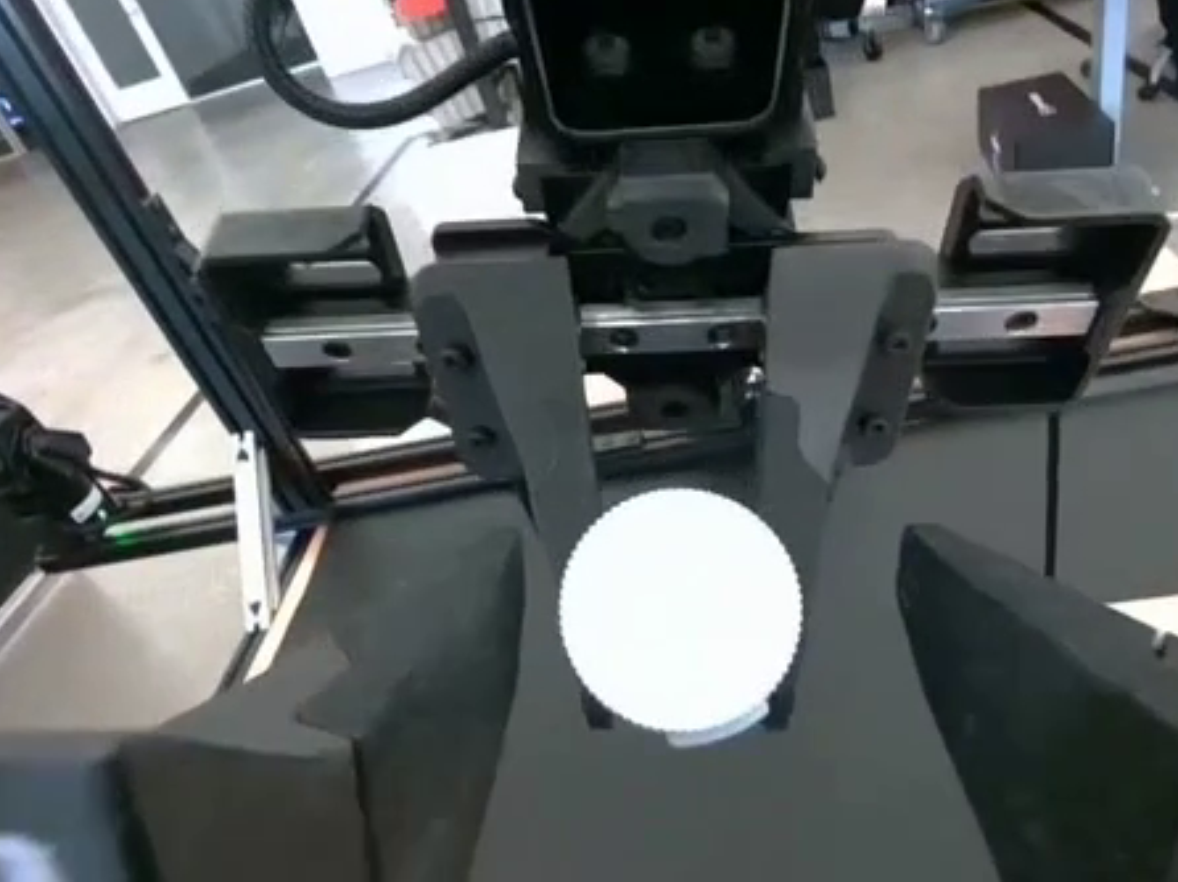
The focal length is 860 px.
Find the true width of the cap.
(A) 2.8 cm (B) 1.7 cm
(A) 2.8 cm
